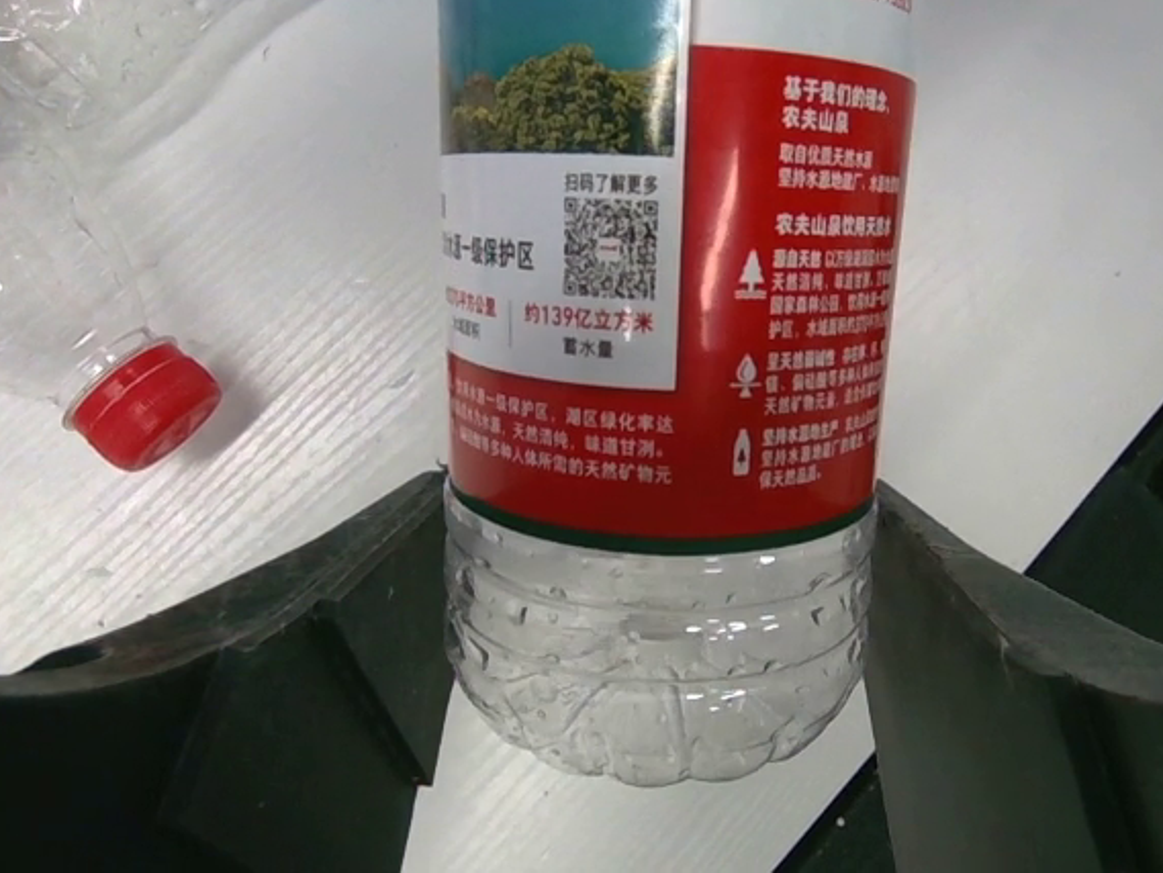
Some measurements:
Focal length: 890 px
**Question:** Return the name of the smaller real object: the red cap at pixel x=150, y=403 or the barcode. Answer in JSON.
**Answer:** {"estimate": "barcode"}

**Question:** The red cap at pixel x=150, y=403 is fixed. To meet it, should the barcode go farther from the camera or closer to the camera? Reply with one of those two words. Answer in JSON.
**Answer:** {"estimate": "farther"}

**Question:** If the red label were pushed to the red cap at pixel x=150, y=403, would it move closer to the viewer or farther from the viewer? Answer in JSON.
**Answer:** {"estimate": "farther"}

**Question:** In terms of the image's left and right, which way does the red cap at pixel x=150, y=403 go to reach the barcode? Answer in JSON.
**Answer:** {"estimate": "right"}

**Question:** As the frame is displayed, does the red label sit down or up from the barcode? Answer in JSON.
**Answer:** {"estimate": "down"}

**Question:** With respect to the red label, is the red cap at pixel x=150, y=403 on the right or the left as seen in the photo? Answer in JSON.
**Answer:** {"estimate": "left"}

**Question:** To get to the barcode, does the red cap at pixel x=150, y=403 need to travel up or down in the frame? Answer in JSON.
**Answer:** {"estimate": "up"}

